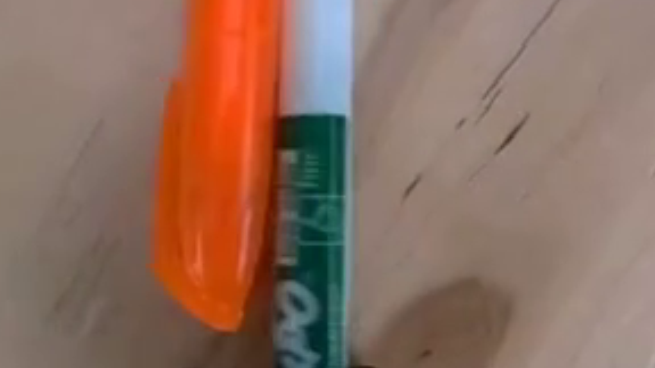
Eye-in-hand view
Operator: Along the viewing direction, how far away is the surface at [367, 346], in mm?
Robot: The surface at [367, 346] sits about 86 mm away.
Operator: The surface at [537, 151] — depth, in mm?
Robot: I'd estimate 88 mm.
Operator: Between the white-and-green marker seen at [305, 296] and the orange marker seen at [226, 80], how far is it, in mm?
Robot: approx 24 mm
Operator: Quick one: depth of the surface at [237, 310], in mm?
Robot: About 79 mm from the camera.
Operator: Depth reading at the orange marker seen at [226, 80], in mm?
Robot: It's about 78 mm away.
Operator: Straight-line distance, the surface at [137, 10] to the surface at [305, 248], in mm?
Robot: About 31 mm.
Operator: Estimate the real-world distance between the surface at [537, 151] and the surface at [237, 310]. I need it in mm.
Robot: They're about 38 mm apart.
